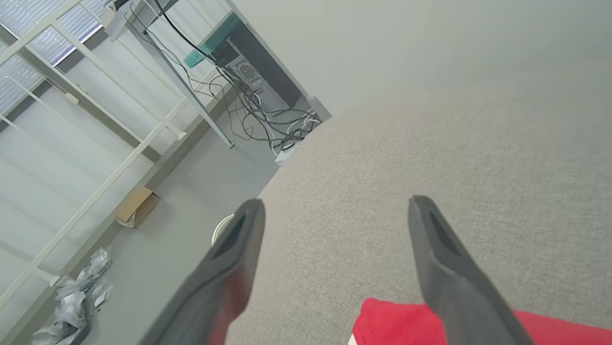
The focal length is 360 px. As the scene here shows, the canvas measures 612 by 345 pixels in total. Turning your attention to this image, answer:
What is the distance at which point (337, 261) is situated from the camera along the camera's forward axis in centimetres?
33.4

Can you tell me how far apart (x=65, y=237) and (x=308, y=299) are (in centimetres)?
274.8

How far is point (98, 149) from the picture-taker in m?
2.52

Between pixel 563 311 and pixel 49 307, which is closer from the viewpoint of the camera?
pixel 563 311

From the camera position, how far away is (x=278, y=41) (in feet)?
3.01

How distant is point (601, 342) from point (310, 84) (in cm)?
95.6

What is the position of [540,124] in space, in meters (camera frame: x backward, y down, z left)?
(-0.284, -0.040, -0.198)

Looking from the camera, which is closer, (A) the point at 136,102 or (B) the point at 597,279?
(B) the point at 597,279

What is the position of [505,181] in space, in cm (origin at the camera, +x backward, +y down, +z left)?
(-26.5, 0.7, -15.4)

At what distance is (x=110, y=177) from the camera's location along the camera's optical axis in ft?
8.40

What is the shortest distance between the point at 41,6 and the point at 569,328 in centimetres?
285.6

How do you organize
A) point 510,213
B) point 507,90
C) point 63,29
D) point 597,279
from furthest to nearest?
point 63,29 > point 507,90 > point 510,213 > point 597,279

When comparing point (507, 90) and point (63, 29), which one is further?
point (63, 29)

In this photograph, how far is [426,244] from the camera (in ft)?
0.29

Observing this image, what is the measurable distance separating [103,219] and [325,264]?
2709 mm

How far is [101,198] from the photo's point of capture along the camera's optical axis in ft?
8.49

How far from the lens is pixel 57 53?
2259 mm

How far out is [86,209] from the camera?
2545 millimetres

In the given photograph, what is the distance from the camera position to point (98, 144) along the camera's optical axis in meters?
2.51

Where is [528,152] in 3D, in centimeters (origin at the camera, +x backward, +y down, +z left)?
(-27.0, -1.6, -17.7)

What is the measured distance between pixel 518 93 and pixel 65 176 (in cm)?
278.5

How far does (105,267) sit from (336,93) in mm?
2250

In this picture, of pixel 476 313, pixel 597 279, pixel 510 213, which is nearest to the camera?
pixel 476 313
